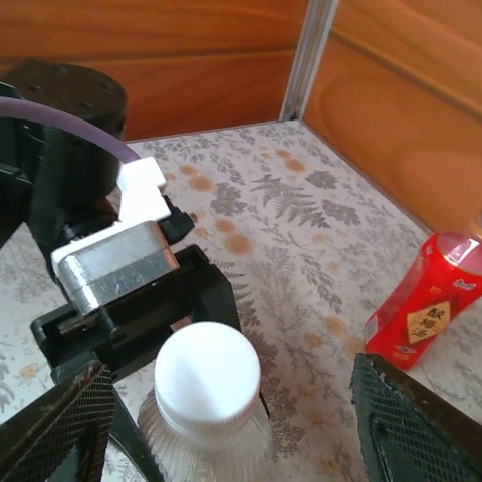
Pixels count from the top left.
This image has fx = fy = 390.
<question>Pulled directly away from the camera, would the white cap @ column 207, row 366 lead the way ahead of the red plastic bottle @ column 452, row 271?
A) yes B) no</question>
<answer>B</answer>
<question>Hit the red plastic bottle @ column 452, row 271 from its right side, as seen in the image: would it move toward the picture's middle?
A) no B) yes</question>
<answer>B</answer>
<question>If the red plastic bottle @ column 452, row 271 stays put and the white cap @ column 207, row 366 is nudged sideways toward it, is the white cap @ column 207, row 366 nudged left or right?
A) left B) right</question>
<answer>B</answer>
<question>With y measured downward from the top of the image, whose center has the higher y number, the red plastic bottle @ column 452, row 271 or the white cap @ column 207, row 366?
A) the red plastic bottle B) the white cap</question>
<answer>B</answer>
